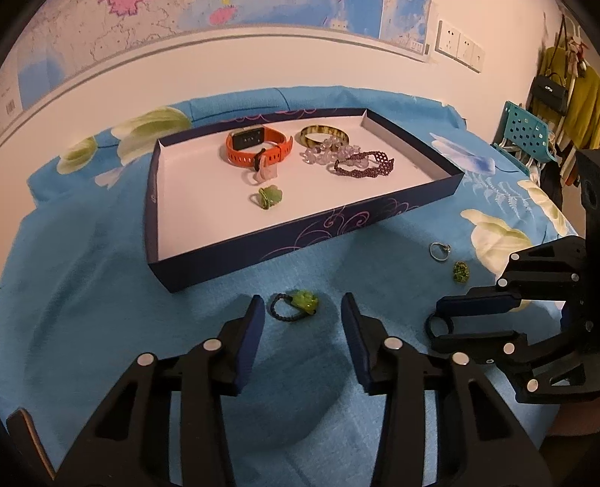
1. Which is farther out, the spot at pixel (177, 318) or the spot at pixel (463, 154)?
The spot at pixel (463, 154).
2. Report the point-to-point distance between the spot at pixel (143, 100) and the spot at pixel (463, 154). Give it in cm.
52.1 cm.
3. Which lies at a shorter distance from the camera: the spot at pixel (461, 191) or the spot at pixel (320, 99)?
The spot at pixel (461, 191).
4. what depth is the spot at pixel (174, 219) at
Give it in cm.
16.9 cm.
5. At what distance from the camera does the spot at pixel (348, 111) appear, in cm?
29.4 cm.
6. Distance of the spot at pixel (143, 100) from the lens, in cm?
23.1 cm.
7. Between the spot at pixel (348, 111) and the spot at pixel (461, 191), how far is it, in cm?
19.3 cm.
